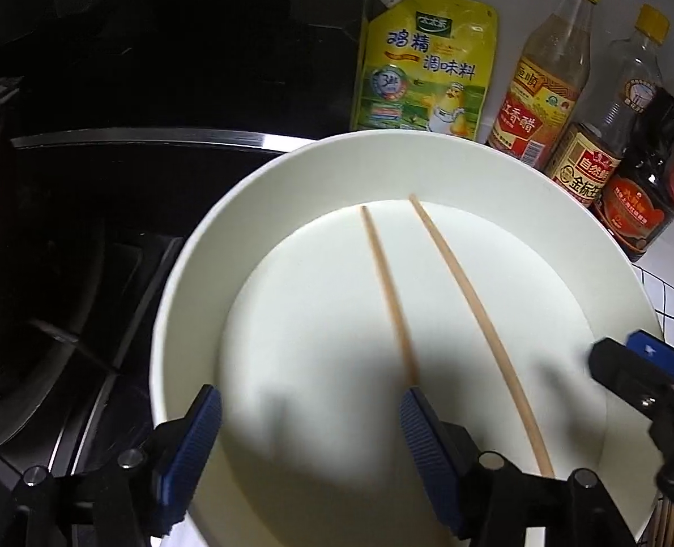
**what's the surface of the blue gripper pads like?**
ridged, with fine parallel lines

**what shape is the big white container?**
round, with raised sides

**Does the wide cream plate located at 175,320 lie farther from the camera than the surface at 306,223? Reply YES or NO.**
NO

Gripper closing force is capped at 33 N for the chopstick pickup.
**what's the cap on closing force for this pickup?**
33 N

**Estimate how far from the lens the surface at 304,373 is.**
About 17.7 cm

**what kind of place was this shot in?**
a kitchen, by the stove

